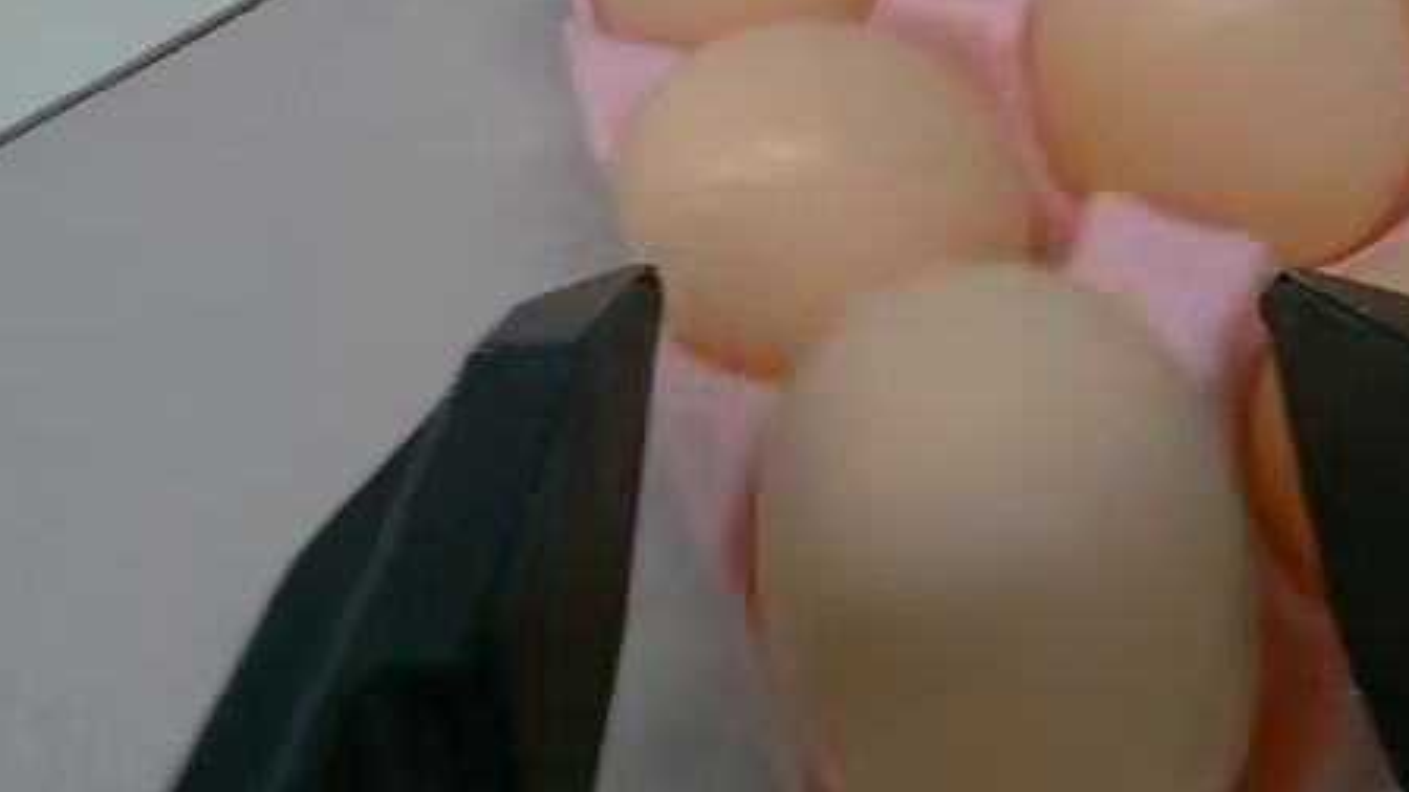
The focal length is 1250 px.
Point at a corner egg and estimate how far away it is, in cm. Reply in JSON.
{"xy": [1004, 573], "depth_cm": 8.1}
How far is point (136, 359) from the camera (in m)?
0.143
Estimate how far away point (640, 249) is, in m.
0.111
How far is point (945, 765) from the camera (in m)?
0.082
